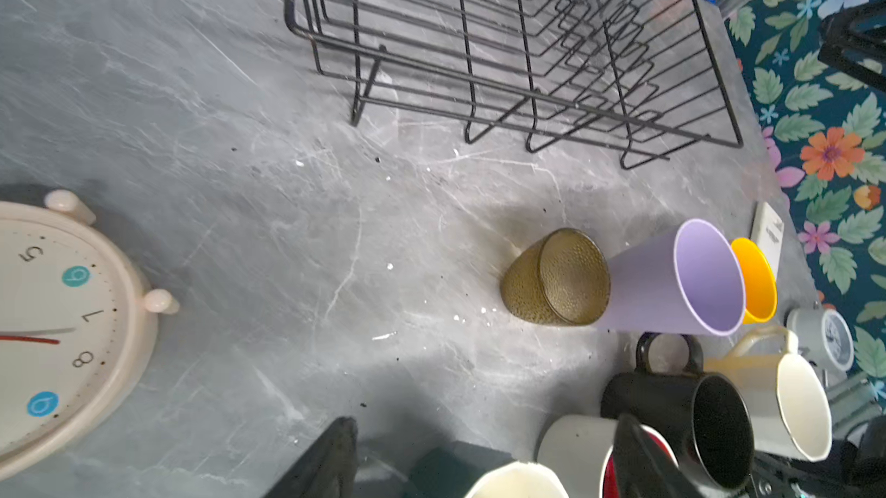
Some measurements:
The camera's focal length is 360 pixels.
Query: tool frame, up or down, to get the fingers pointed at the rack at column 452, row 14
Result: up
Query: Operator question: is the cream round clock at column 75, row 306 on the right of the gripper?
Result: No.
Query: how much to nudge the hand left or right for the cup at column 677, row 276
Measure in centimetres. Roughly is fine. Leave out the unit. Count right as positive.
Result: 14
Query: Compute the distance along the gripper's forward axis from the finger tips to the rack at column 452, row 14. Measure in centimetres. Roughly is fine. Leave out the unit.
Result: 40
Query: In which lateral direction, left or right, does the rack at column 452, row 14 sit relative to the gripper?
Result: left
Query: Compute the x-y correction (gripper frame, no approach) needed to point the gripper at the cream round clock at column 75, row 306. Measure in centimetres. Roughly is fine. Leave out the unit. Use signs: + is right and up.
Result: [-21, -3]
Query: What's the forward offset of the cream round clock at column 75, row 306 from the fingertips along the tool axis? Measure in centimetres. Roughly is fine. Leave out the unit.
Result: 9
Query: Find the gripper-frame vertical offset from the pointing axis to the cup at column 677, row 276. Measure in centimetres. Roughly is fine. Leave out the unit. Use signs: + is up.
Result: -6
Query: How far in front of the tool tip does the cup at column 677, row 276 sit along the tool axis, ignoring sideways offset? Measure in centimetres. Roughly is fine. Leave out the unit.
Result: 16
